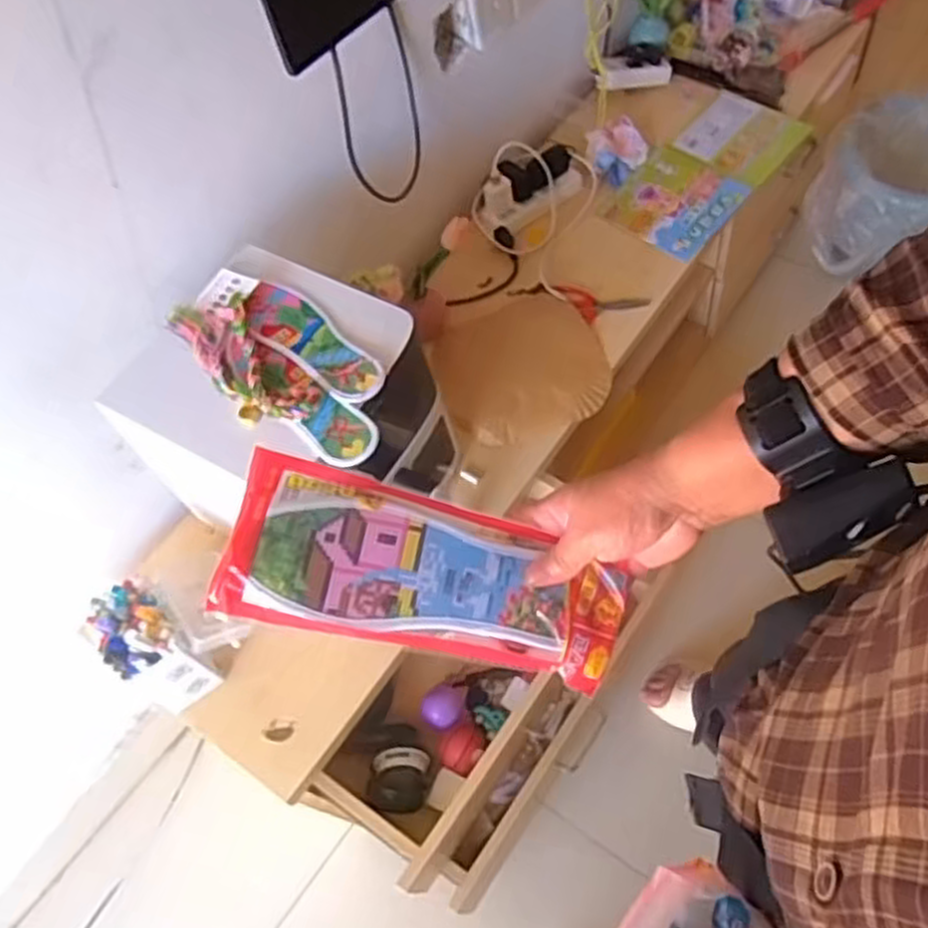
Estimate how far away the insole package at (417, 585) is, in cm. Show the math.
Edge pixels: (231, 527), (620, 634)
Real span: about 23.2 cm
Span in the image = sqrt((620 - 231)^2 + (634 - 527)^2) = 403 px
Focal length: about 790 px
Distance from the camera = focal length * real span / span in the image = 790 * 23.2 / 403 = 45.5 cm
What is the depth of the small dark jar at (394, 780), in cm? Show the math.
Edge pixels: (398, 745), (398, 814)
Real span: about 8.3 cm
Span in the image = 814 - 745 = 69 px
Distance from the camera = focal length * real span / span in the image = 790 * 8.3 / 69 = 95.0 cm
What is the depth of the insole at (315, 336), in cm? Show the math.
Edge pixels: (248, 295), (380, 388)
Real span: about 16.1 cm
Span in the image = sqrt((380 - 248)^2 + (388 - 295)^2) = 161 px
Distance from the camera = focal length * real span / span in the image = 790 * 16.1 / 161 = 79.0 cm
